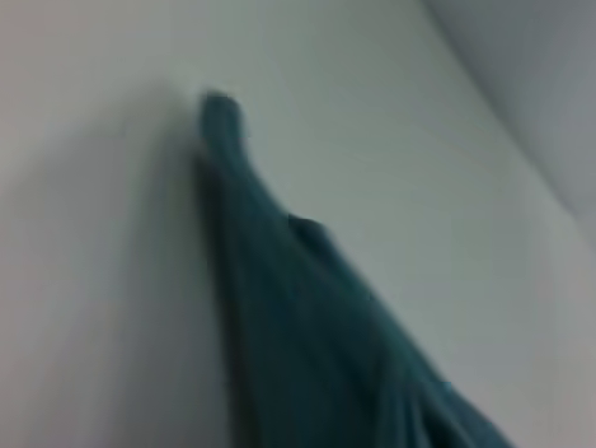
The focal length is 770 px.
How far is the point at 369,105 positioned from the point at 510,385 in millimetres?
206

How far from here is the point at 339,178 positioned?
0.425 m

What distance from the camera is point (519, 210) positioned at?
77.1 cm

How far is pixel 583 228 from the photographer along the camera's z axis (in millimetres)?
1048

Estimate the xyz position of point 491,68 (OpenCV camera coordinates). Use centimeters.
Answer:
(23.5, -19.0, 94.9)

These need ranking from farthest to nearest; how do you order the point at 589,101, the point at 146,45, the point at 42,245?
the point at 589,101 → the point at 146,45 → the point at 42,245

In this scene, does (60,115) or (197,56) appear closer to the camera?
(60,115)

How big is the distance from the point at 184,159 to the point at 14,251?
4.08 inches

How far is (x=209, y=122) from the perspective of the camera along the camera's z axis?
32.6cm

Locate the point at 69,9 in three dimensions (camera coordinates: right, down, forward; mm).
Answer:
(-85, -80, 286)

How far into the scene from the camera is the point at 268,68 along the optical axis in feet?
1.371

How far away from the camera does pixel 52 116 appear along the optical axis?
0.248 meters

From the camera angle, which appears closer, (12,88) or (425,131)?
(12,88)

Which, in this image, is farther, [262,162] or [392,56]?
[392,56]

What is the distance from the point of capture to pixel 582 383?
2.089 ft

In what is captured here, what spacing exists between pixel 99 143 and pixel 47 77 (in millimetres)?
27

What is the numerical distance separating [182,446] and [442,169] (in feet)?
1.396

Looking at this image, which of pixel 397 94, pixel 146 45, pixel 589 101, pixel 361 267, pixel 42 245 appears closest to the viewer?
pixel 42 245

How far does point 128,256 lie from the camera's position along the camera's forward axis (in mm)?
247

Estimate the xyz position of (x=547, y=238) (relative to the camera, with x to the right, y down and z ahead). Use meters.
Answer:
(0.258, 0.015, 0.816)

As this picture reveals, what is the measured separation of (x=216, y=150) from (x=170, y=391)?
11.7cm

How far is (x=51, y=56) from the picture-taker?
0.263 meters
